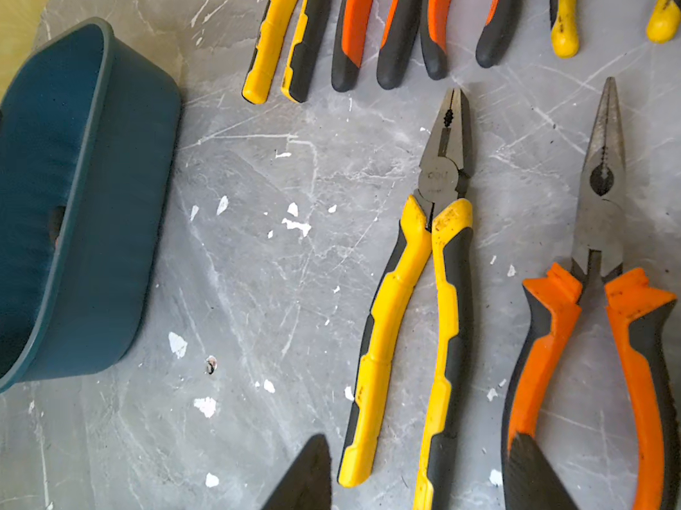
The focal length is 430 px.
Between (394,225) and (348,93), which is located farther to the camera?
(348,93)

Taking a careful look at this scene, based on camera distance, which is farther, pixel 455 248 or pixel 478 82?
pixel 478 82

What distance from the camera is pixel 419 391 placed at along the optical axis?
20.3 cm

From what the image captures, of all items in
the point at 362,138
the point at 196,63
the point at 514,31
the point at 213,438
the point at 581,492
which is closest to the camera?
the point at 581,492

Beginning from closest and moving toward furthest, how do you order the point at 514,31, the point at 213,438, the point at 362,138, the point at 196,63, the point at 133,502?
the point at 514,31
the point at 362,138
the point at 213,438
the point at 133,502
the point at 196,63

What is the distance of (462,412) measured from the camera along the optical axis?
7.45 inches

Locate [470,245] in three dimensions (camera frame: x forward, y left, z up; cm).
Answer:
(20.0, -6.3, 0.5)

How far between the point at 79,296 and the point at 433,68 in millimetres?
249

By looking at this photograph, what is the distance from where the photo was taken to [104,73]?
0.305 metres

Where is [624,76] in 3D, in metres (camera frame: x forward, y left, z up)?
(0.168, -0.125, 0.073)

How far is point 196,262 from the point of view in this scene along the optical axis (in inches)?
12.49

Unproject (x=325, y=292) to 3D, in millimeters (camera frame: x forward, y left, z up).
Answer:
(246, 6, -19)

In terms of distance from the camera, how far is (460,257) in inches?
7.39

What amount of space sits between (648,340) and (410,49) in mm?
183

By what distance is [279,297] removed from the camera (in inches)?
10.46

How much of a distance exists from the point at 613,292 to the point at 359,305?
0.124 m

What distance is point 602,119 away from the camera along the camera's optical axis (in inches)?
6.10

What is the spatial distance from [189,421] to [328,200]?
152mm

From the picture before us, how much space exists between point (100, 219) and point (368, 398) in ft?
0.694

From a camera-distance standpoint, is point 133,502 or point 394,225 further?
point 133,502

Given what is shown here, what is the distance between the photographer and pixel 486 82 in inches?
8.21

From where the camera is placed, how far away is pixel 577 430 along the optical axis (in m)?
0.161

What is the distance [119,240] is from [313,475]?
0.904 ft
